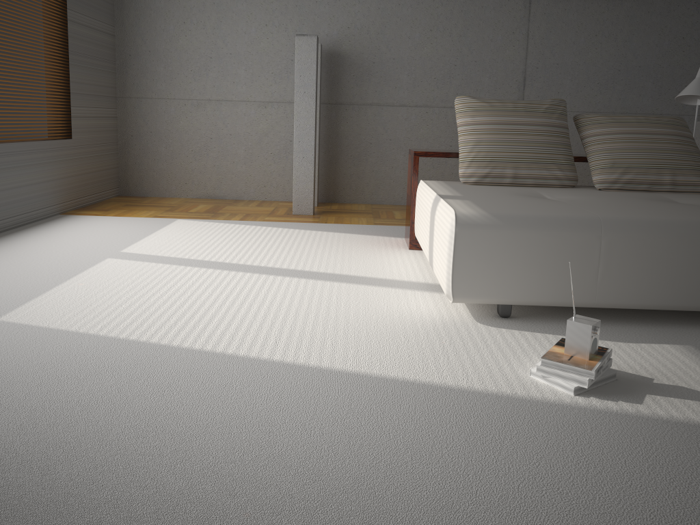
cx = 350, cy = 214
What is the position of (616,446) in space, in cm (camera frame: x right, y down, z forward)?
(78, 68, 176)

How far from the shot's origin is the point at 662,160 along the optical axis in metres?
3.91

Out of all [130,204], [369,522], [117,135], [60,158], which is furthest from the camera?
[117,135]

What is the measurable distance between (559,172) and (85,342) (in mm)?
2997

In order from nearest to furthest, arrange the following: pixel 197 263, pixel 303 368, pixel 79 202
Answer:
1. pixel 303 368
2. pixel 197 263
3. pixel 79 202

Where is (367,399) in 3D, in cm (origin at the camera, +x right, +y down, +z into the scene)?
(6, 62, 201)

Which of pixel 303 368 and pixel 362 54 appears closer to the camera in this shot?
pixel 303 368

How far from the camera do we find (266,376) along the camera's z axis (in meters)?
2.17

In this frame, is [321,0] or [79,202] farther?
[321,0]

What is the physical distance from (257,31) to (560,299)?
15.8ft

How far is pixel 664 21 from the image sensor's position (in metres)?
6.43

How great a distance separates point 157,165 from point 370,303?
4403mm

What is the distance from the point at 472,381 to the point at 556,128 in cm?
245

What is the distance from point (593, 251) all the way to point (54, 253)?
326 centimetres

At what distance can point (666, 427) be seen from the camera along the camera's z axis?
189 centimetres

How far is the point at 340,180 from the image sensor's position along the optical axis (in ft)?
22.1

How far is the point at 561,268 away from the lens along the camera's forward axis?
2.78 m

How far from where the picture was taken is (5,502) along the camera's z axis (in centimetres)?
142

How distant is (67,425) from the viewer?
1.78 meters

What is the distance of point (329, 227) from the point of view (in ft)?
17.0

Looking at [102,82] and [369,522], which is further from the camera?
[102,82]

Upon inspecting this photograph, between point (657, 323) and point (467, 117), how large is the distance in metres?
1.87

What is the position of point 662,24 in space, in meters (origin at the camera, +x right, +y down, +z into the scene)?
(3.33, -2.02, 6.44)
